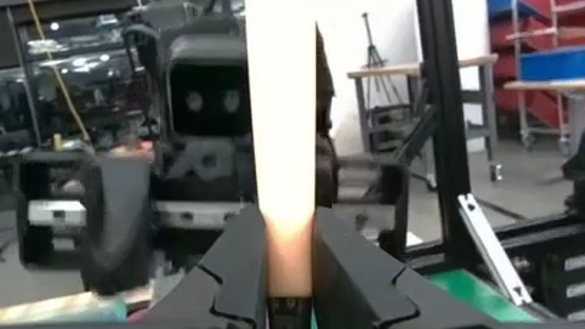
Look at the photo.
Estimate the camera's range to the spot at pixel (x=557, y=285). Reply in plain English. 702 mm, roughly.
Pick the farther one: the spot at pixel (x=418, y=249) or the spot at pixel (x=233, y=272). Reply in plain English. That would be the spot at pixel (x=418, y=249).
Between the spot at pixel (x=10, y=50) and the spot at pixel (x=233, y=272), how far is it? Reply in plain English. Around 4509 mm.
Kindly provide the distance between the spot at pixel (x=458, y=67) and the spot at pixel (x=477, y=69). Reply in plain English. My estimate is 3720 mm.
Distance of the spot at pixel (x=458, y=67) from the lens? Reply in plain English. It's 625 mm away.
